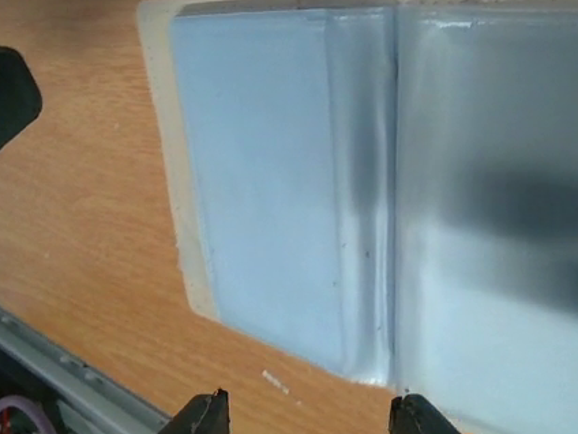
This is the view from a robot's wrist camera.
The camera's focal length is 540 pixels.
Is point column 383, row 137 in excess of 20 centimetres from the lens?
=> No
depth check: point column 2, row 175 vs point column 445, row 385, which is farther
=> point column 2, row 175
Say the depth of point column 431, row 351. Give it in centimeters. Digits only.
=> 12.9
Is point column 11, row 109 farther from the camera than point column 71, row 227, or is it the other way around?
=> point column 71, row 227
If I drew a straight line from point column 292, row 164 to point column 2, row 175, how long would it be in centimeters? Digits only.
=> 20.3
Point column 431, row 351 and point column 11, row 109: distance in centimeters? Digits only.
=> 11.4
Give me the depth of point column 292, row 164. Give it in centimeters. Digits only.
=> 13.4
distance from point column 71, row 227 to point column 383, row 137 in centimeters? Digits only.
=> 17.7
